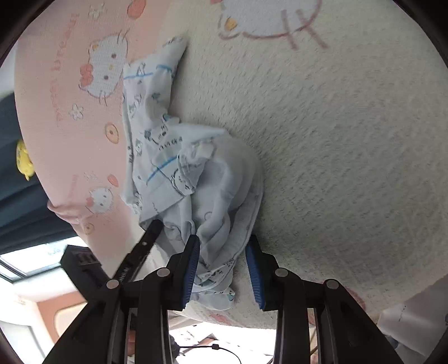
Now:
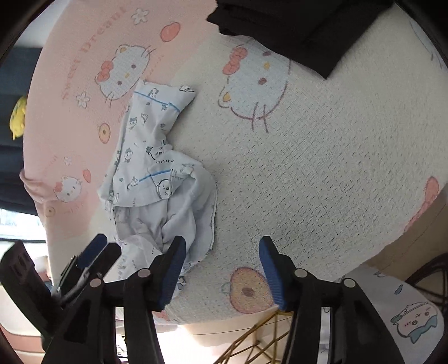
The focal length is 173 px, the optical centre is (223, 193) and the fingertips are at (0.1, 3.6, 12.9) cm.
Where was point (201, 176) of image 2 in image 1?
[231, 152]
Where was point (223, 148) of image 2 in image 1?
[253, 95]
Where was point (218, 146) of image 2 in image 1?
[244, 93]
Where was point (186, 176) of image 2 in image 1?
[204, 160]
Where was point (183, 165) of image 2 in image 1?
[193, 144]
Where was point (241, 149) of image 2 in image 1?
[288, 87]
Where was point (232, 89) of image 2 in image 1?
[234, 12]
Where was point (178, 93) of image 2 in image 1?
[162, 50]
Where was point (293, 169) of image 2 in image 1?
[399, 108]
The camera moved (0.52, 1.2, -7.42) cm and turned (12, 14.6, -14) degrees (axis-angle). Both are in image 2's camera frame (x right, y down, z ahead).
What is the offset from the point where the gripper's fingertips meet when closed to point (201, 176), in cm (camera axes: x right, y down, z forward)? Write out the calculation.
Same point in image 1: (231, 152)
Lens distortion: small
Corrected for the turn = (231, 152) rotated by (-12, -14.6, 14) degrees = (192, 186)
Shift in y = 186 - 176 = 10 px
Pixels from centre = 186 - 193 = -7 px
Depth = (focal length * move down - pixels from centre * move ahead) / shift = (173 * 1.2 - (-7) * (-7.42)) / 10 = (207.6 - 51.94) / 10 = 155.66 / 10 = 15.6 cm
Right of the camera = (x - centre x) * depth / focal length = (201 - 223) * 15.6 / 173 = -2.0 cm
Down from the camera = (y - centre y) * depth / focal length = (176 - 193) * 15.6 / 173 = -1.5 cm
Offset = (right, down, depth) - fingertips = (-2.0, -1.5, 15.6) - (0.1, 3.6, 12.9) = (-2.1, -5.1, 2.7) cm
Between the fingers? no
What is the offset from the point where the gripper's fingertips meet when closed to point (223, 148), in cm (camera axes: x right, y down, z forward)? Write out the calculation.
Same point in image 1: (253, 95)
Lens distortion: too large to triangulate
Depth ~ 17.0 cm
Right of the camera = (x - centre x) * depth / focal length = (223 - 223) * 17.0 / 173 = 0.0 cm
Down from the camera = (y - centre y) * depth / focal length = (148 - 193) * 17.0 / 173 = -4.4 cm
Offset = (right, down, depth) - fingertips = (0.0, -4.4, 17.0) - (0.1, 3.6, 12.9) = (-0.1, -8.0, 4.1) cm
Between the fingers? no
